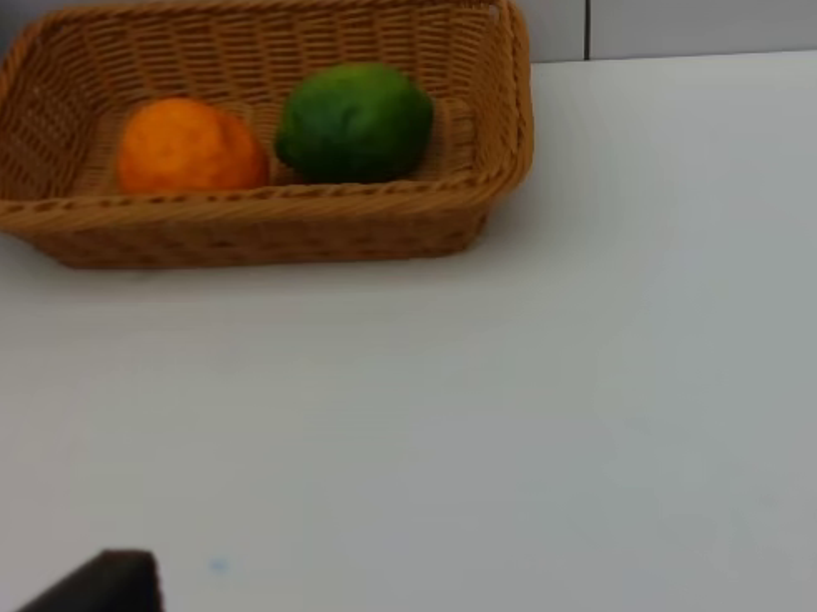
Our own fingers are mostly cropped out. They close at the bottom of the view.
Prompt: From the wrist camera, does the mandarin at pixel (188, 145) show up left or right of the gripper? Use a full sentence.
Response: Relative to my fingers, the mandarin at pixel (188, 145) is on my left.

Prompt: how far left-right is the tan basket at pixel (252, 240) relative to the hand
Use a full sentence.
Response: Taken left-right from the claw, the tan basket at pixel (252, 240) is located 12.9 cm to the left.

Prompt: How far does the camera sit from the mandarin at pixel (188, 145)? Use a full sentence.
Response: From where the picture was taken, the mandarin at pixel (188, 145) is about 50.6 cm away.

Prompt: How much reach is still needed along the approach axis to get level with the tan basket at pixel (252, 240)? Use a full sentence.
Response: In the pointing direction, the distance still to close between the jaws and the tan basket at pixel (252, 240) is 40.9 cm.

